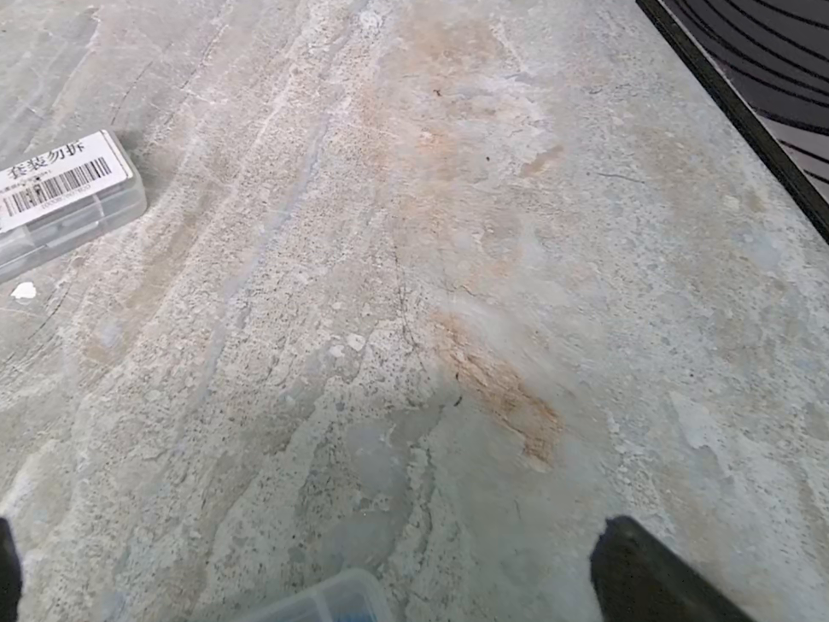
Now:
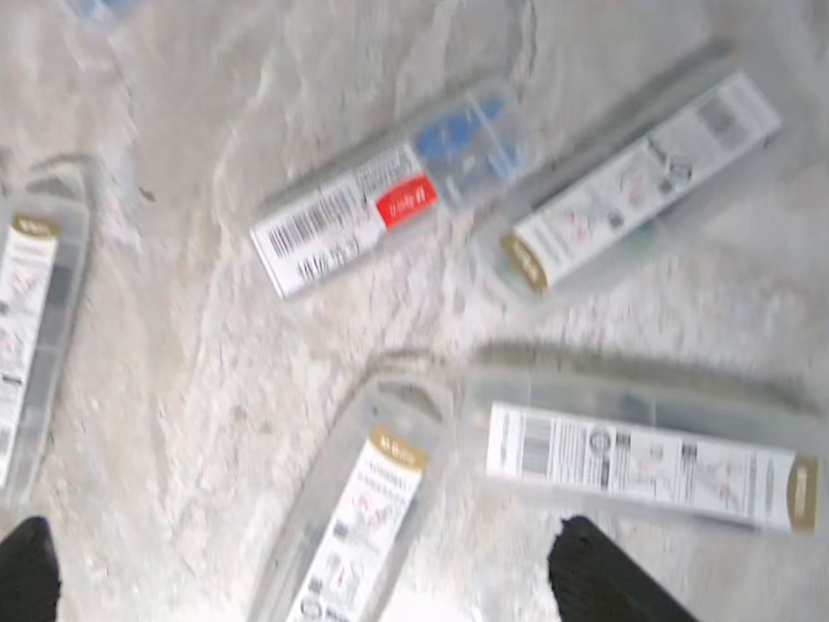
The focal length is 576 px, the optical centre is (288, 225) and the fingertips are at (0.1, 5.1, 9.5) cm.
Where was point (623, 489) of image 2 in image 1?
out of view
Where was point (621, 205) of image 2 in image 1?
out of view
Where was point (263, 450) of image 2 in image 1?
out of view
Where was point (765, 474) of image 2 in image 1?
out of view
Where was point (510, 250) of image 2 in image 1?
out of view
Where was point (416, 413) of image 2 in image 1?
out of view
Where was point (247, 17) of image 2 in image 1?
[32, 384]
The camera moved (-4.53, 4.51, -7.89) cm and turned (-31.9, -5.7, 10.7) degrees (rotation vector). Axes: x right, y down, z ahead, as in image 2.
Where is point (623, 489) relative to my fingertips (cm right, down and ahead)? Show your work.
In image 1: out of view, so can't triangulate
Depth ≈ 21.2 cm
Right of the camera ≈ 12.3 cm
Down from the camera ≈ 9.1 cm
From the fingertips = (right, down, depth) − fingertips = (12.3, 9.1, 21.2) − (0.1, 5.1, 9.5) = (12.2, 4.0, 11.7) cm
Between the fingers? no
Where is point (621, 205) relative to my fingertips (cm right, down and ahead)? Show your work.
In image 1: out of view, so can't triangulate
Depth ≈ 22.9 cm
Right of the camera = (x − centre x) × depth / focal length = (621 − 288) × 22.9 / 576 = 13.2 cm
Down from the camera = (y − centre y) × depth / focal length = (205 − 225) × 22.9 / 576 = -0.8 cm
From the fingertips = (right, down, depth) − fingertips = (13.2, -0.8, 22.9) − (0.1, 5.1, 9.5) = (13.1, -5.9, 13.4) cm
Between the fingers? no
